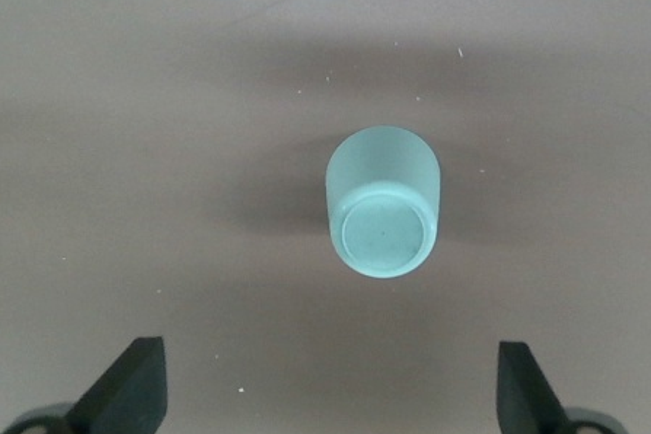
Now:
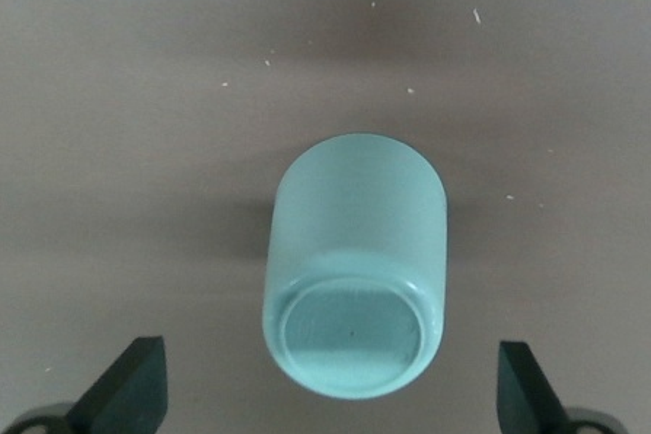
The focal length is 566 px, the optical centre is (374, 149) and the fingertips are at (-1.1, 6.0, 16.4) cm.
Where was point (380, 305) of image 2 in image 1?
[400, 215]
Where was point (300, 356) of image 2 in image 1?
[351, 247]
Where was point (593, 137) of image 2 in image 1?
[537, 132]
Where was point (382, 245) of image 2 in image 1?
[402, 181]
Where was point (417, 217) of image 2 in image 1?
[422, 172]
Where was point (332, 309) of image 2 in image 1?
[371, 218]
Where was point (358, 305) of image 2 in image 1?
[387, 216]
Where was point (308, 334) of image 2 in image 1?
[357, 233]
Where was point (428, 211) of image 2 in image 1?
[429, 171]
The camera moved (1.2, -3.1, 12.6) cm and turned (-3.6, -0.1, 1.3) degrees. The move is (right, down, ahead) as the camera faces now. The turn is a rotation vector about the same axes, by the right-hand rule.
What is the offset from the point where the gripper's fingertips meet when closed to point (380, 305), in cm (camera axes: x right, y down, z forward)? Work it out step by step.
Match in image 1: (400, 215)
Lens distortion: small
Corrected for the turn = (400, 215) rotated by (3.6, 0.1, -1.3) degrees = (402, 179)
Disparity in y = 179 - 305 = -126 px
Pixels from centre = 179 - 149 = 30 px
Depth = (focal length · move down - pixels from centre · move ahead) / disparity = (566 · (-3.1) - 30 · 12.6) / (-126) = (-1754.6 - 378) / (-126) = -2132.6 / (-126) = 16.9 cm
Right of the camera = (x - centre x) · depth / focal length = (380 - 374) · 16.9 / 566 = 0.2 cm
Down from the camera = (y - centre y) · depth / focal length = (305 - 149) · 16.9 / 566 = 4.7 cm
Offset = (right, down, depth) - fingertips = (0.2, 4.7, 16.9) - (-1.1, 6.0, 16.4) = (1.3, -1.3, 0.5) cm
Would the fingertips close on that exact spot? maybe
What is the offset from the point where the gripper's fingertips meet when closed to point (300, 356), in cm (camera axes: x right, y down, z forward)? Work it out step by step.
Match in image 1: (351, 247)
Lens distortion: small
Corrected for the turn = (351, 247) rotated by (3.6, 0.1, -1.3) degrees = (354, 211)
Disparity in y = 211 - 356 = -145 px
Pixels from centre = 211 - 149 = 62 px
Depth = (focal length · move down - pixels from centre · move ahead) / disparity = (566 · (-3.1) - 62 · 12.6) / (-145) = (-1754.6 - 781.2) / (-145) = -2535.8 / (-145) = 17.5 cm
Right of the camera = (x - centre x) · depth / focal length = (300 - 374) · 17.5 / 566 = -2.3 cm
Down from the camera = (y - centre y) · depth / focal length = (356 - 149) · 17.5 / 566 = 6.4 cm
Offset = (right, down, depth) - fingertips = (-2.3, 6.4, 17.5) - (-1.1, 6.0, 16.4) = (-1.2, 0.4, 1.1) cm
Would the fingertips close on that exact spot? maybe
